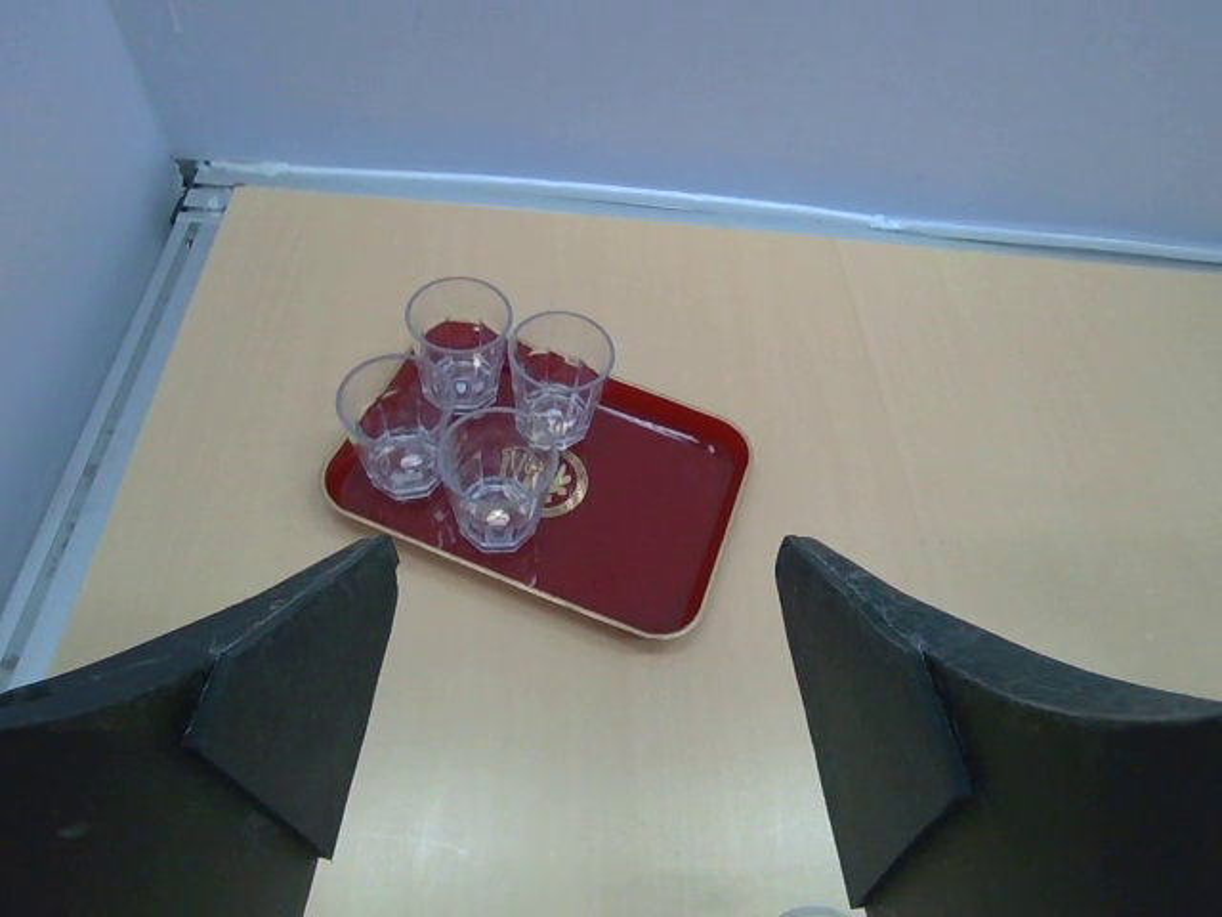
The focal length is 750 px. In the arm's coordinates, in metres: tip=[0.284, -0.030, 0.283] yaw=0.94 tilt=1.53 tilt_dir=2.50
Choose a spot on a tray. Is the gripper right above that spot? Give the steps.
Tray: at (625, 545)
Going straight down, the gripper lands at: (536, 827)
Gap right in the picture ≈ 0.045 m
Gap up in the picture ≈ 0.158 m
Picture right, in the arm's axes = (cos(yaw), sin(yaw)) = (cos(0.94), sin(0.94)) = (0.590, 0.808)
Picture up, in the arm's axes = (-sin(yaw), cos(yaw)) = (-0.808, 0.590)
Move = gap right × picture right + gap up × picture up = 0.045 × (0.590, 0.808) + 0.158 × (-0.808, 0.590) = (-0.101, 0.130) m
Target = tip + move = (0.284, -0.030) + (-0.101, 0.130) = (0.183, 0.100) m
Length of the move = √((-0.101)² + 0.130²) = 0.165 m
Lined up (within 0.02 m)? 0.165 ≥ 0.02, so no
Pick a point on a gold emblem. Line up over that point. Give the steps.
Gold emblem: at (569, 482)
Going straight down, the gripper lands at: (536, 827)
Gap right in the picture ≈ 0.011 m
Gap up in the picture ≈ 0.201 m
Picture right, in the arm's axes = (cos(yaw), sin(yaw)) = (cos(0.94), sin(0.94)) = (0.590, 0.808)
Picture up, in the arm's axes = (-sin(yaw), cos(yaw)) = (-0.808, 0.590)
Move = gap right × picture right + gap up × picture up = 0.011 × (0.590, 0.808) + 0.201 × (-0.808, 0.590) = (-0.156, 0.127) m
Target = tip + move = (0.284, -0.030) + (-0.156, 0.127) = (0.128, 0.097) m
Length of the move = √((-0.156)² + 0.127²) = 0.201 m
Already lined up (within 0.02 m)? 0.201 ≥ 0.02, so no
